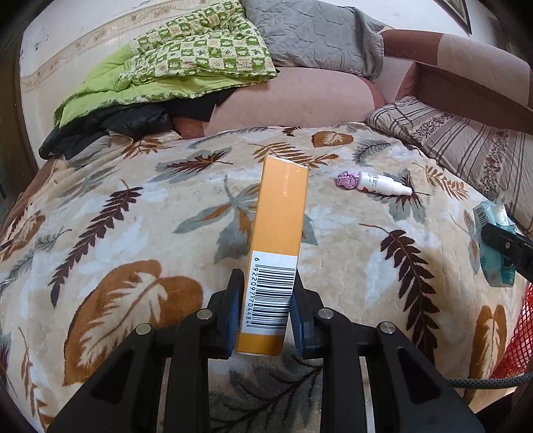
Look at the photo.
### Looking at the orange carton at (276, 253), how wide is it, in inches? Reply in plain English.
Measured across, the orange carton at (276, 253) comes to 0.9 in.

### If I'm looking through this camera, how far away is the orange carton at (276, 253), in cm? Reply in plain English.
The orange carton at (276, 253) sits 9.5 cm from the camera.

